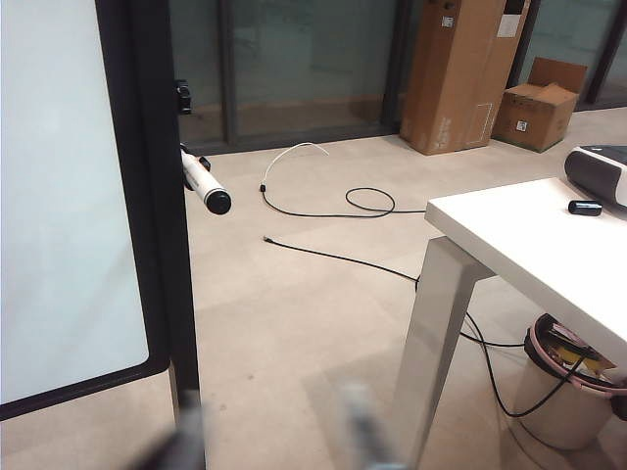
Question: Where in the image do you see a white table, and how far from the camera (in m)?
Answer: x=529, y=236, 0.450 meters

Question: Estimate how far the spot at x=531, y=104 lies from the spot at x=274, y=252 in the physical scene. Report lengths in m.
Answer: 2.143 meters

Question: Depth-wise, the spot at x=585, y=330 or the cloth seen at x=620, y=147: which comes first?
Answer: Not in the image

